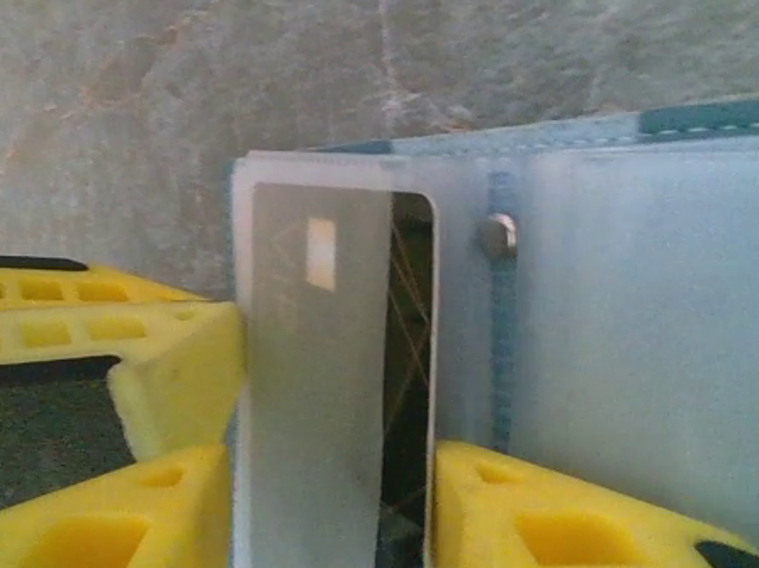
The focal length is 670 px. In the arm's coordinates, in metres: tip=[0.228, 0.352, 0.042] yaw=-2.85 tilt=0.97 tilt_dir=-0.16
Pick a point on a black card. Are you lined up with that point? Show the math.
Black card: at (321, 399)
Where the gripper would land, going straight down: (379, 455)
Error right in the picture: about -0.016 m
Error up in the picture: about 0.004 m
Picture right, in the arm's axes = (cos(yaw), sin(yaw)) = (cos(-2.85), sin(-2.85)) = (-0.958, -0.287)
Picture up, in the arm's axes = (-sin(yaw), cos(yaw)) = (0.287, -0.958)
Move = error right * picture right + error up * picture up = -0.016 * (-0.958, -0.287) + 0.004 * (0.287, -0.958) = (0.016, 0.001) m
Target = tip + move = (0.228, 0.352) + (0.016, 0.001) = (0.244, 0.353) m
Distance to move = sqrt(0.016^2 + 0.001^2) = 0.016 m
Lined up (within 0.02 m)? 0.016 < 0.02, so yes
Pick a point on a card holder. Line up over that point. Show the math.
Card holder: at (661, 331)
Where the gripper would land, going straight down: (379, 455)
Error right in the picture: about 0.035 m
Error up in the picture: about 0.024 m
Picture right, in the arm's axes = (cos(yaw), sin(yaw)) = (cos(-2.85), sin(-2.85)) = (-0.958, -0.287)
Picture up, in the arm's axes = (-sin(yaw), cos(yaw)) = (0.287, -0.958)
Move = error right * picture right + error up * picture up = 0.035 * (-0.958, -0.287) + 0.024 * (0.287, -0.958) = (-0.027, -0.033) m
Target = tip + move = (0.228, 0.352) + (-0.027, -0.033) = (0.201, 0.319) m
Distance to move = sqrt((-0.027)^2 + (-0.033)^2) = 0.043 m
Lined up to begin with (within 0.02 m)? 0.043 >= 0.02, so no
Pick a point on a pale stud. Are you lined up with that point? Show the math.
Pale stud: at (501, 229)
Where the gripper would land, going straight down: (379, 455)
Error right in the picture: about 0.014 m
Error up in the picture: about 0.034 m
Picture right, in the arm's axes = (cos(yaw), sin(yaw)) = (cos(-2.85), sin(-2.85)) = (-0.958, -0.287)
Picture up, in the arm's axes = (-sin(yaw), cos(yaw)) = (0.287, -0.958)
Move = error right * picture right + error up * picture up = 0.014 * (-0.958, -0.287) + 0.034 * (0.287, -0.958) = (-0.004, -0.037) m
Target = tip + move = (0.228, 0.352) + (-0.004, -0.037) = (0.224, 0.315) m
Distance to move = sqrt((-0.004)^2 + (-0.037)^2) = 0.037 m
Lined up (within 0.02 m)? 0.037 >= 0.02, so no
